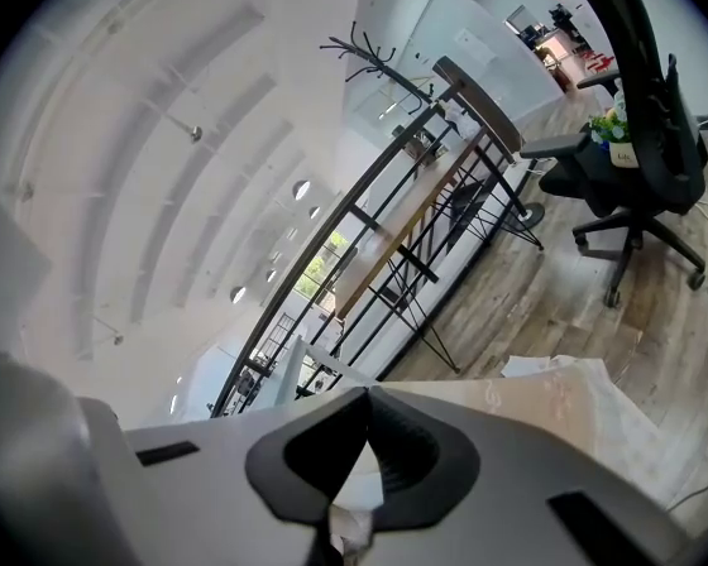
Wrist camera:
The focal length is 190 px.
How much more depth does the point at x=403, y=341 have than the point at x=487, y=297? I need it in metres.
0.34
Can you tell how far the point at x=476, y=317 is from the camera? I need it in metres.
0.97
From where the camera stands, is the point at x=493, y=365 or the point at x=381, y=373 closer?
point at x=493, y=365
What's the distance from my viewpoint to the point at x=467, y=276? I need it in metres.
1.23
